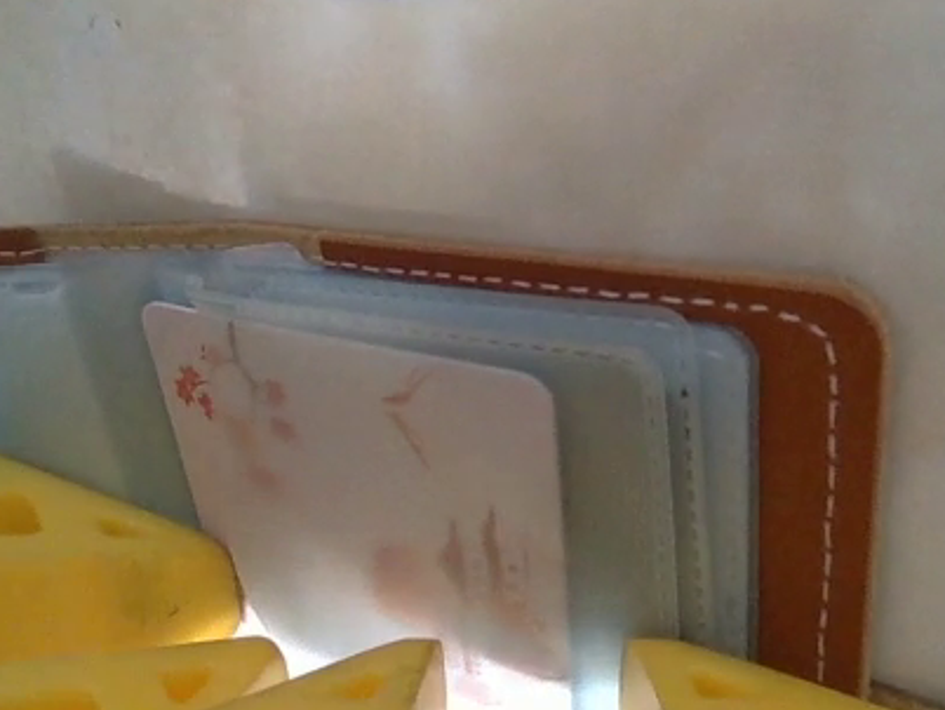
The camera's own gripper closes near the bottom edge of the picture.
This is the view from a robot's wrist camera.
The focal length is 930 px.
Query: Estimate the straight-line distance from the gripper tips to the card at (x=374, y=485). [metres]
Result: About 0.027 metres.
